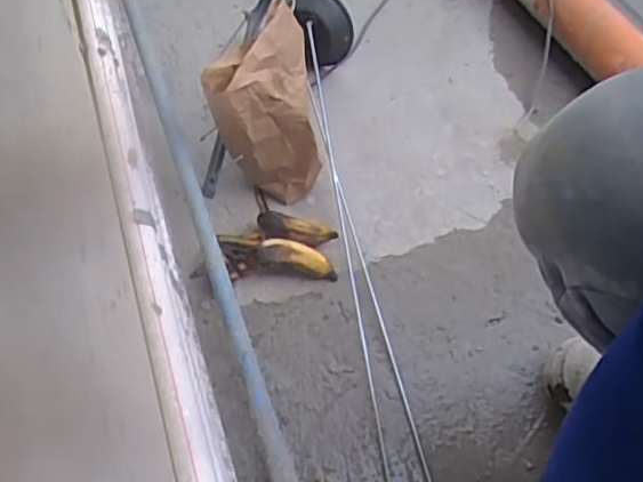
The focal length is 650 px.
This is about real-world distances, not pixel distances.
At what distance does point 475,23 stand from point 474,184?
0.354 metres

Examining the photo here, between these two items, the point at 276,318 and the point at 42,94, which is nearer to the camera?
the point at 42,94

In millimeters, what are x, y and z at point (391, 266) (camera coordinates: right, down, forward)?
(86, 32, 814)

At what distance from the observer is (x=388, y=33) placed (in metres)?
1.068

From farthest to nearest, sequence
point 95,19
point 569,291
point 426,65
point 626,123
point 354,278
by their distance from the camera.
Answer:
point 426,65 → point 354,278 → point 95,19 → point 569,291 → point 626,123

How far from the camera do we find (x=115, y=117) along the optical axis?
0.576 metres

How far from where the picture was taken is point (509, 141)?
3.087ft

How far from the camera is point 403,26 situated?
107.7cm

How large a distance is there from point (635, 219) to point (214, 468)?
0.303 m

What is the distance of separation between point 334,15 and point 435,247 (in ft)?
1.195

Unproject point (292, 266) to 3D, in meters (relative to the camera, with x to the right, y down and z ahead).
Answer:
(-0.035, 0.031, 0.785)

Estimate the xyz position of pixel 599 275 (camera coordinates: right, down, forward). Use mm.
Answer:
(169, 21, 407)

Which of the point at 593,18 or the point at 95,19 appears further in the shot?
the point at 593,18

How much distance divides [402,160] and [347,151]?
0.077 m

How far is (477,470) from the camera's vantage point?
680mm

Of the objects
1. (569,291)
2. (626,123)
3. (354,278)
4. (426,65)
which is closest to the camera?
(626,123)

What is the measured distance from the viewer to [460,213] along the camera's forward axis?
86.6cm

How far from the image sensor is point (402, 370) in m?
0.740

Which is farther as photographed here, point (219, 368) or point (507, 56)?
point (507, 56)

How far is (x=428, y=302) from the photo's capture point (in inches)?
31.22

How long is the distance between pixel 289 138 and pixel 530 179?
0.398 meters

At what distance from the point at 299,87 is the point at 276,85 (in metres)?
0.037

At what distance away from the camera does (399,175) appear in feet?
2.933
